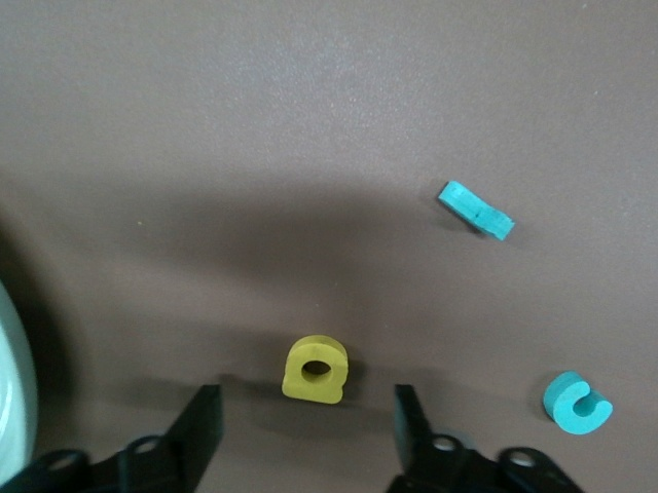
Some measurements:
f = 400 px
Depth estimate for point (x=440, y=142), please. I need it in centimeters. 14.4 centimetres
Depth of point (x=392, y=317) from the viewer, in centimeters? 15.9 centimetres
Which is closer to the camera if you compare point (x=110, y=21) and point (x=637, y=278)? point (x=110, y=21)
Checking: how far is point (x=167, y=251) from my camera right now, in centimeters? 15.0 centimetres
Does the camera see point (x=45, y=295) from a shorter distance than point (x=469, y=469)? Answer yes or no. no
